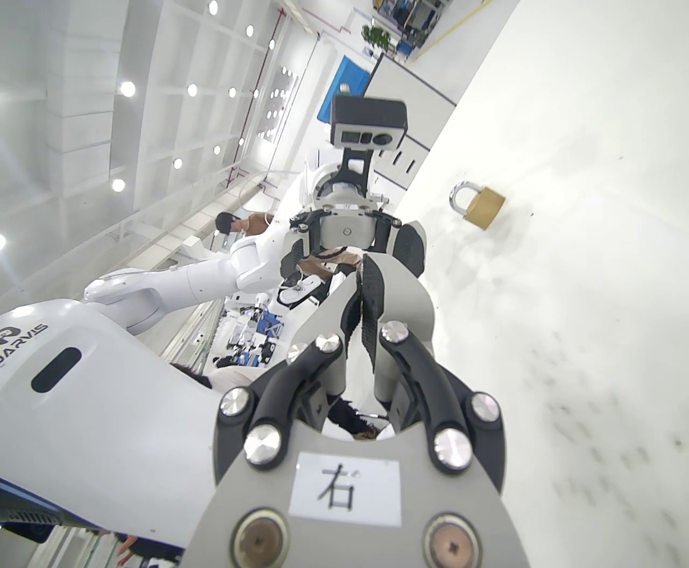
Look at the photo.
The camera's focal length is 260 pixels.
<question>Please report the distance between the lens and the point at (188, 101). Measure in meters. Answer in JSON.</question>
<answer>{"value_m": 4.052}</answer>
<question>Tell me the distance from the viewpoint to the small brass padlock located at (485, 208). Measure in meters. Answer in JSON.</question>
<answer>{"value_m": 0.298}</answer>
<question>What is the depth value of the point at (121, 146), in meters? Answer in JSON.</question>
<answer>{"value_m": 3.324}</answer>
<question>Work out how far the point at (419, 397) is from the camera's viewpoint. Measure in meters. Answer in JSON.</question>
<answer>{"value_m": 0.070}</answer>
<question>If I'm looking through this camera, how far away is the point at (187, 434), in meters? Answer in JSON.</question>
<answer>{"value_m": 0.353}</answer>
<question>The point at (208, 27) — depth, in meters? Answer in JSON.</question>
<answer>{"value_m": 3.632}</answer>
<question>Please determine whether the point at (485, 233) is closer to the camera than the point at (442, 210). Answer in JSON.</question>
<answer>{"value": true}</answer>
